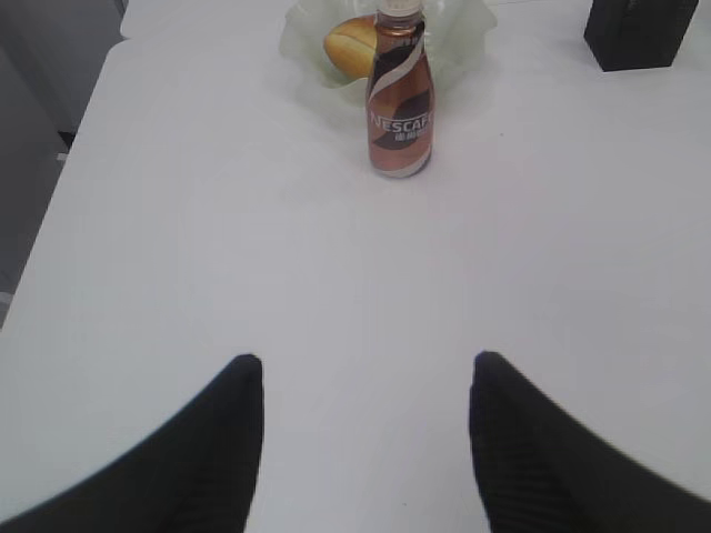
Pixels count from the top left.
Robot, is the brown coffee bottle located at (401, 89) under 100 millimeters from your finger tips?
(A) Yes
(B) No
B
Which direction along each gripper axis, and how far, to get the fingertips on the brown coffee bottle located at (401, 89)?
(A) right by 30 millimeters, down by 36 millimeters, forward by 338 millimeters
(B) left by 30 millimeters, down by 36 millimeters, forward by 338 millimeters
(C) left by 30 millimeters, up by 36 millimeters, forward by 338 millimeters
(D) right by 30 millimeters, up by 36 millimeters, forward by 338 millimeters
D
